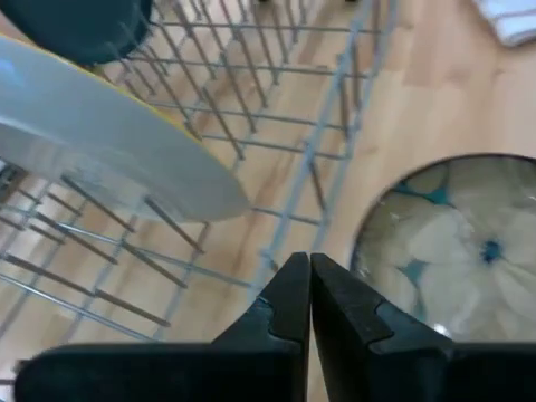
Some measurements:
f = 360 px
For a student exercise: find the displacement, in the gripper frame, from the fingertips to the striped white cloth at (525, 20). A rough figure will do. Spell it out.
Right twenty-five centimetres, up eleven centimetres, forward thirty-two centimetres
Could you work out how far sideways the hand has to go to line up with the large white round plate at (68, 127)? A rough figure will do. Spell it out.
Left ten centimetres
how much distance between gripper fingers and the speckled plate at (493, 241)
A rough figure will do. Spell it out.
Twenty-three centimetres
